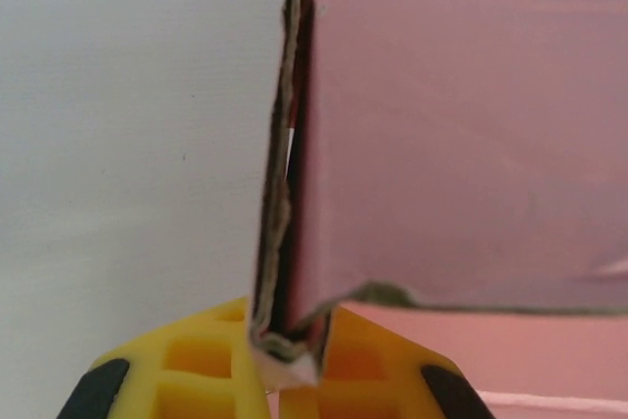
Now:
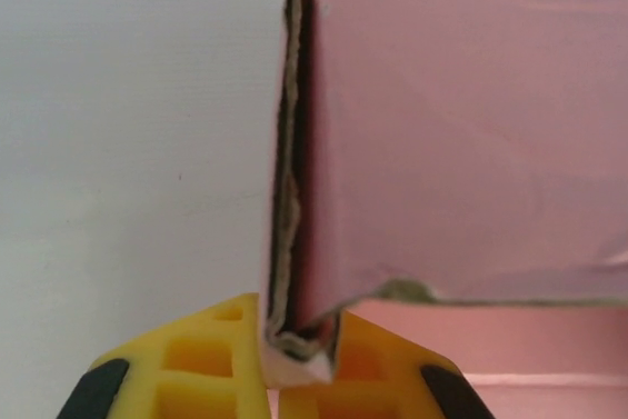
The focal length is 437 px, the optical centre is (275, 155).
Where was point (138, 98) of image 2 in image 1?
[146, 80]
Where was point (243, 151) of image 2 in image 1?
[253, 133]
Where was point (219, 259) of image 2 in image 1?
[227, 242]
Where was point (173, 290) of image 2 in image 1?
[180, 273]
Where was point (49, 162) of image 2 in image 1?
[56, 144]
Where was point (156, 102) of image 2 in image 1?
[163, 84]
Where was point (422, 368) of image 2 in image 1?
on the gripper
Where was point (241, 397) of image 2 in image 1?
on the gripper
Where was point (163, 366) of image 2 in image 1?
on the gripper
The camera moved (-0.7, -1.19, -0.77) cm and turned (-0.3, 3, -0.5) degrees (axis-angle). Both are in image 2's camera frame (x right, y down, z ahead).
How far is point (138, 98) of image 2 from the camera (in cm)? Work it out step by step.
Match in image 1: (146, 80)
Lens distortion: small
With the camera's turn undone = (146, 80) rotated by (0.3, -3, 0.5) degrees = (121, 75)
Disparity in y = 75 - 98 = -23 px
Pixels from centre = 75 - 155 = -80 px
Depth = (focal length * move down - pixels from centre * move ahead) / disparity = (437 * (-1.19) - (-80) * (-0.77)) / (-23) = (-520.03 - 61.6) / (-23) = -581.63 / (-23) = 25.3 cm
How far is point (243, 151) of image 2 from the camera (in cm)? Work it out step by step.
Match in image 1: (253, 133)
Lens distortion: small
With the camera's turn undone = (253, 133) rotated by (0.3, -3, 0.5) degrees = (230, 130)
Disparity in y = 130 - 151 = -21 px
Pixels from centre = 130 - 155 = -25 px
Depth = (focal length * move down - pixels from centre * move ahead) / disparity = (437 * (-1.19) - (-25) * (-0.77)) / (-21) = (-520.03 - 19.25) / (-21) = -539.28 / (-21) = 25.7 cm
